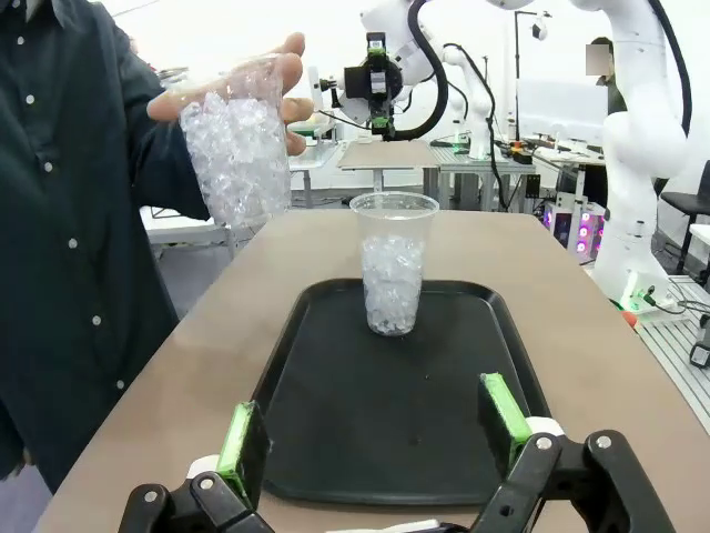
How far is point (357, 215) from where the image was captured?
1.282 ft

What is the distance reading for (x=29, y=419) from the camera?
0.30 metres

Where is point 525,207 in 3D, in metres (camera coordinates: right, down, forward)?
(1.023, -0.400, 2.268)

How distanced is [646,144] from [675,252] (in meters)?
2.64

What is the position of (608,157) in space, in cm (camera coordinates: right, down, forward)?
(51.2, -23.5, 68.1)

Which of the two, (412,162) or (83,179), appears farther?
(412,162)

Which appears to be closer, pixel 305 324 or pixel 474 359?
pixel 474 359

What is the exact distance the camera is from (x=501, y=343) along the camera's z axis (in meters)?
0.43

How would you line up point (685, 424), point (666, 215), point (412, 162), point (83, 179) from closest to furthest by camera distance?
point (685, 424), point (83, 179), point (412, 162), point (666, 215)

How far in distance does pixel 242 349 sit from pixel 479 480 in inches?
11.40

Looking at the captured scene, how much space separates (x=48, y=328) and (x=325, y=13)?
332.6cm

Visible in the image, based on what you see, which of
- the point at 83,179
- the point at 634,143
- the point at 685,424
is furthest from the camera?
the point at 634,143

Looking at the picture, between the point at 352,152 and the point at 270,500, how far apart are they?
2.36 meters

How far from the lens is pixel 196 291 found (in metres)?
2.36

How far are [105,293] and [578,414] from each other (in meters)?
0.51

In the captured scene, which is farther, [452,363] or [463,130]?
[463,130]

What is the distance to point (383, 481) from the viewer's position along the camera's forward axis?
280 mm

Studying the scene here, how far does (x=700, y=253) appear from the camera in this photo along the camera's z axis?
2200 mm

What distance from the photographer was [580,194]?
2.26 m

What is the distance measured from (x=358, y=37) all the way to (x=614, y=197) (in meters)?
2.88

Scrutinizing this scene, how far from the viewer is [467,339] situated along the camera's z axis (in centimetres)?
44.2

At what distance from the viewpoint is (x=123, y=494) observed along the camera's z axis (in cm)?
25.5

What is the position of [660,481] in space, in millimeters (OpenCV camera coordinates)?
(256, 175, 234)
